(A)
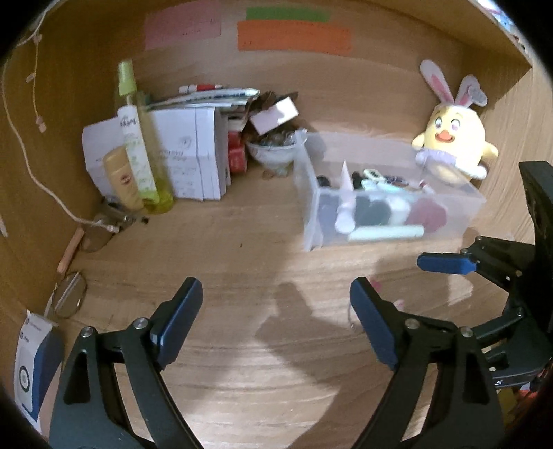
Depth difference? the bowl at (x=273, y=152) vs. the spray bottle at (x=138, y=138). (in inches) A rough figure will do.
4 inches.

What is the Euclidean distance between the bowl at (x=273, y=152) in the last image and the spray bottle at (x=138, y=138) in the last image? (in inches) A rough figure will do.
approx 8 inches

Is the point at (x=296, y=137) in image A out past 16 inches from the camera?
No

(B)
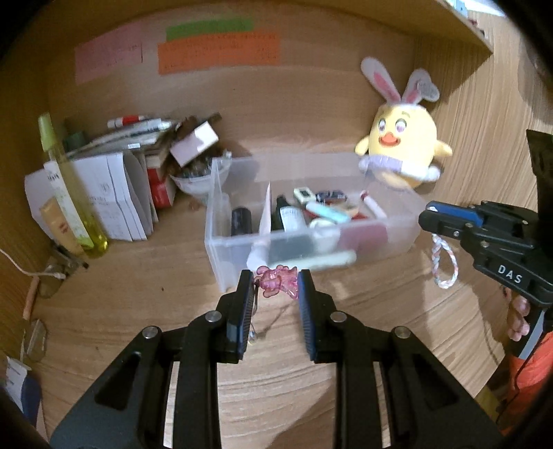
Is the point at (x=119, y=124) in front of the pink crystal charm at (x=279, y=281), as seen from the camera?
No

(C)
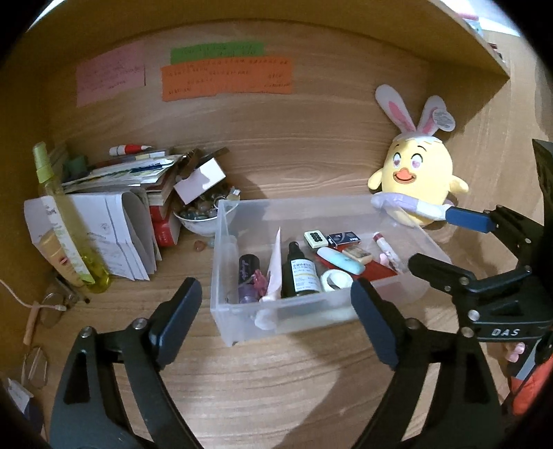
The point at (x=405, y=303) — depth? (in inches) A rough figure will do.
Looks like 9 inches.

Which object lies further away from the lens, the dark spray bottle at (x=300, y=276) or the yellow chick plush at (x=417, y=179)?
The yellow chick plush lies farther out.

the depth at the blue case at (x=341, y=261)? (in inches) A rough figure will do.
Roughly 10 inches.

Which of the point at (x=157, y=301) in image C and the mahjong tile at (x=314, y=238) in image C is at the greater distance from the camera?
Farther: the mahjong tile at (x=314, y=238) in image C

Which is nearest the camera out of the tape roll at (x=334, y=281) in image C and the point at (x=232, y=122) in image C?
The tape roll at (x=334, y=281) in image C is the nearer one.

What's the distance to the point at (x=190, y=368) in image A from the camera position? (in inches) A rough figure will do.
5 inches from the camera.

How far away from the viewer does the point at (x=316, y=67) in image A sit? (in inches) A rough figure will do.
Its depth is about 12 inches.

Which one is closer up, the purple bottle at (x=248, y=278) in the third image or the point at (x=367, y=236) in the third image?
Should be the purple bottle at (x=248, y=278) in the third image.

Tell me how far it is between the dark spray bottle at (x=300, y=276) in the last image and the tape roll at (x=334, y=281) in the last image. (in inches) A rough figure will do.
roughly 2 inches

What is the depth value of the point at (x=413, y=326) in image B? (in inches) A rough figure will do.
Somewhere near 7 inches.

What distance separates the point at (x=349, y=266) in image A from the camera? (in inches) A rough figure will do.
I'd estimate 8 inches.

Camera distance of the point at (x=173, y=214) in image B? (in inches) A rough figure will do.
12 inches or so.

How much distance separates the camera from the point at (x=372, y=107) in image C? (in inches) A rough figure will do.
The camera is 13 inches from the point at (x=372, y=107) in image C.

